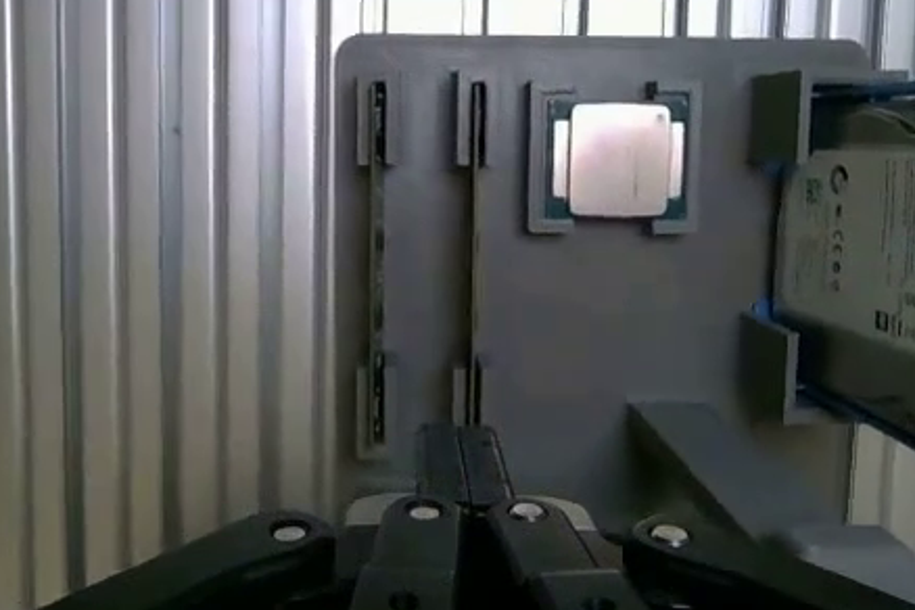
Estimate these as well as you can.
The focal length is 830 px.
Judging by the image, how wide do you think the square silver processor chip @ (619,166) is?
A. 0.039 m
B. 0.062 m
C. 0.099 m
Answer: A
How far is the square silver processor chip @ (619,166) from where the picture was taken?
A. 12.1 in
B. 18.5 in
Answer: A
